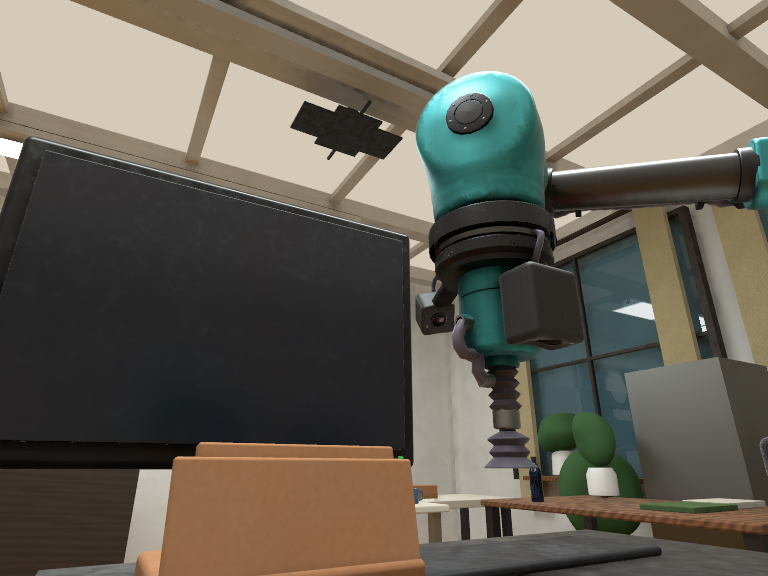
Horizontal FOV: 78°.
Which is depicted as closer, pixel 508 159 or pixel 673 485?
pixel 508 159

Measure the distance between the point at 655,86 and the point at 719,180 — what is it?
354.0cm

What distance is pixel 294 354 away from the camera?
0.83m

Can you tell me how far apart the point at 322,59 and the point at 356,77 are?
23.0 cm

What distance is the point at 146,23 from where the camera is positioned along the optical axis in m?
2.64

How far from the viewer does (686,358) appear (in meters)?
3.68

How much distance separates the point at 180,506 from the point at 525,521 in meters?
5.51

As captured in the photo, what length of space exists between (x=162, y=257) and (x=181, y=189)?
0.13 metres

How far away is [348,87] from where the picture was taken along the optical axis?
3.00 meters

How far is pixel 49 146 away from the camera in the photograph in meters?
0.75

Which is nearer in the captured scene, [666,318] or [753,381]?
[753,381]

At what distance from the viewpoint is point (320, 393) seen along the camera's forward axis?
830 millimetres

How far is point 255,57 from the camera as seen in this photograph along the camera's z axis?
112.57 inches

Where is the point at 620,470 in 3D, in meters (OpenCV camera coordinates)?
(1.802, 1.390, 3.598)

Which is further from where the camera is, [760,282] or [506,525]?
[506,525]

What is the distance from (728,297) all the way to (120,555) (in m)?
4.97

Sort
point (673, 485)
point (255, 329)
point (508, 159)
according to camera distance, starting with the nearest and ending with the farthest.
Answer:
point (508, 159), point (255, 329), point (673, 485)

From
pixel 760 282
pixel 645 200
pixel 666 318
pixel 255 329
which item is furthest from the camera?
pixel 666 318

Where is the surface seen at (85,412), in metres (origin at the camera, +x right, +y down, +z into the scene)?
(-0.414, 0.173, 0.655)

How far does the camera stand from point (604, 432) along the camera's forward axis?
3.00 meters

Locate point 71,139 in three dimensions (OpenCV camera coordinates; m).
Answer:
(-2.364, -1.124, 3.573)

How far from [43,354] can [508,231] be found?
2.251 feet

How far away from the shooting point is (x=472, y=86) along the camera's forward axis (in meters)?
0.27
